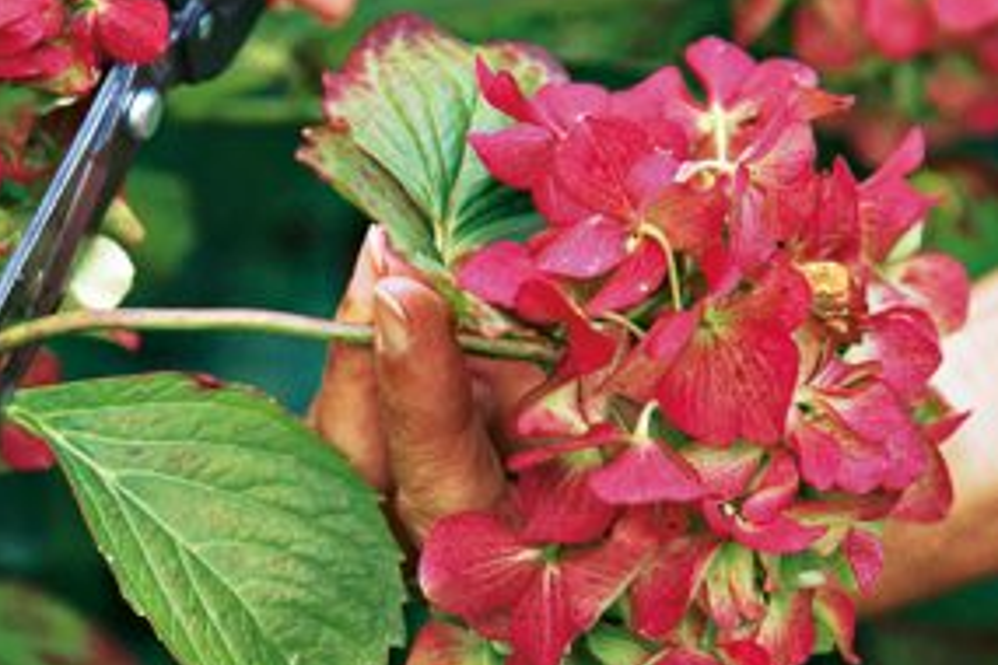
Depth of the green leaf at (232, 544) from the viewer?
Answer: 24.2 inches
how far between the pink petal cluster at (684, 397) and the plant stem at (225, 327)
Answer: 3.3 inches
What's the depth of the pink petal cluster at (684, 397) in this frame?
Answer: 22.8 inches
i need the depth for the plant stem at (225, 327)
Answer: 24.6 inches
